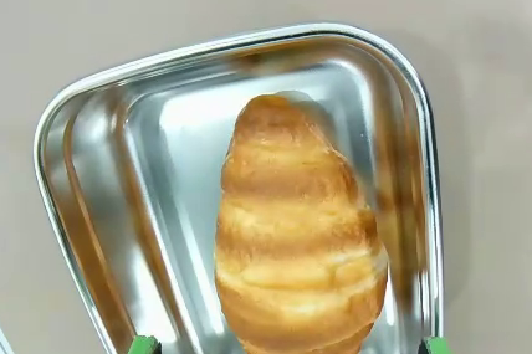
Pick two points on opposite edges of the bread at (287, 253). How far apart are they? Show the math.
Actual span ≈ 6.4 cm
Edge pixels: (215, 253), (385, 253)
Span in pixels = 385 - 215 = 170 px
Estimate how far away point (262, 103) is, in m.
0.157
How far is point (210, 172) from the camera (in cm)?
18.6
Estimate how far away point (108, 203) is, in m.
0.171
